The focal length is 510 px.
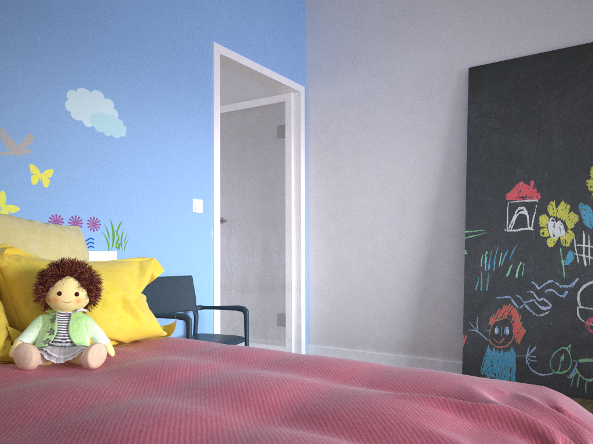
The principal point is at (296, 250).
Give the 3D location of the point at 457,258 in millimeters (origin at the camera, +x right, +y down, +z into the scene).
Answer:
(1072, 57, 3407)

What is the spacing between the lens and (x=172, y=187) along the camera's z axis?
2927mm

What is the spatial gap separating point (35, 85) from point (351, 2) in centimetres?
252

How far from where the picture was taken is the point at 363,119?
12.5 ft

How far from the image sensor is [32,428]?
96cm

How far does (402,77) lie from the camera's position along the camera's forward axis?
364cm

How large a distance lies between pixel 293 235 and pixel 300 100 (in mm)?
1063

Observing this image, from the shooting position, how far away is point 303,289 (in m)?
4.01

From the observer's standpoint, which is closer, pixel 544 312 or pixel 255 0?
pixel 544 312

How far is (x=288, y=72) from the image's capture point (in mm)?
3893

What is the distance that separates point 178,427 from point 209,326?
2.28m

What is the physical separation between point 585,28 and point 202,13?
228cm

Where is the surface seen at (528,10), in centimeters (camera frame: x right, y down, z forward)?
(144, -149, 318)

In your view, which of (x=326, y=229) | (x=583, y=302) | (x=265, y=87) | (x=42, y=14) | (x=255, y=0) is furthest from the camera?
(x=265, y=87)

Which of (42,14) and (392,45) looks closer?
(42,14)

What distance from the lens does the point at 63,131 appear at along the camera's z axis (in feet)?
7.81

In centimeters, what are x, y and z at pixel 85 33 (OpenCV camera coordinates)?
(-102, -105, 248)

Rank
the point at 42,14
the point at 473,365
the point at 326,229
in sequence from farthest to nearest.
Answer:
1. the point at 326,229
2. the point at 473,365
3. the point at 42,14

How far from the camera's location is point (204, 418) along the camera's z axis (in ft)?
3.20

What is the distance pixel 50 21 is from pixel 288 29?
200 cm

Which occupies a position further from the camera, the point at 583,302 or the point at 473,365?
the point at 473,365

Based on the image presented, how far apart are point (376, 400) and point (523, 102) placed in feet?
8.83

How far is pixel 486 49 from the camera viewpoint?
10.9ft
